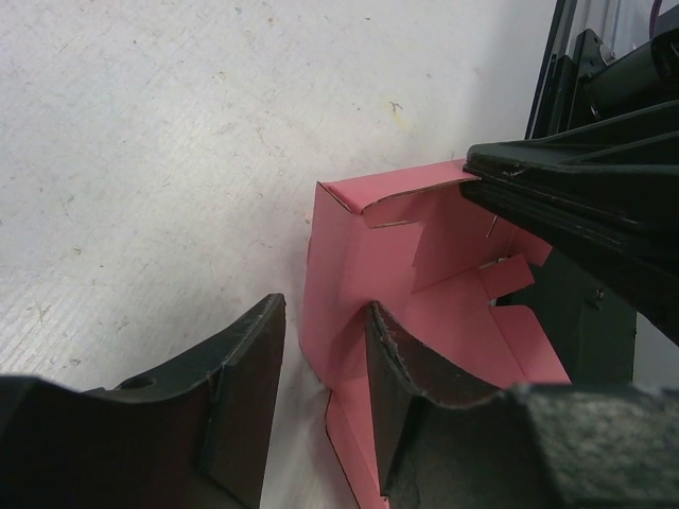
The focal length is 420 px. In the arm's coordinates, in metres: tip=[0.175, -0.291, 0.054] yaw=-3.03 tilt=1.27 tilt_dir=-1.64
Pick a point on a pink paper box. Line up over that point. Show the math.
Pink paper box: pixel (399, 241)
Going straight down, the gripper lands at: (281, 324)
Gap right in the picture ≈ 0.017 m
Gap up in the picture ≈ 0.021 m
Picture right, in the arm's axes = (cos(yaw), sin(yaw)) = (cos(-3.03), sin(-3.03)) = (-0.994, -0.111)
Picture up, in the arm's axes = (-sin(yaw), cos(yaw)) = (0.111, -0.994)
Move = gap right × picture right + gap up × picture up = 0.017 × (-0.994, -0.111) + 0.021 × (0.111, -0.994) = (-0.015, -0.023) m
Target = tip + move = (0.175, -0.291) + (-0.015, -0.023) = (0.160, -0.314) m
Distance to move = √((-0.015)² + (-0.023)²) = 0.027 m
Lined up before moving (within 0.02 m)? 0.027 ≥ 0.02, so no
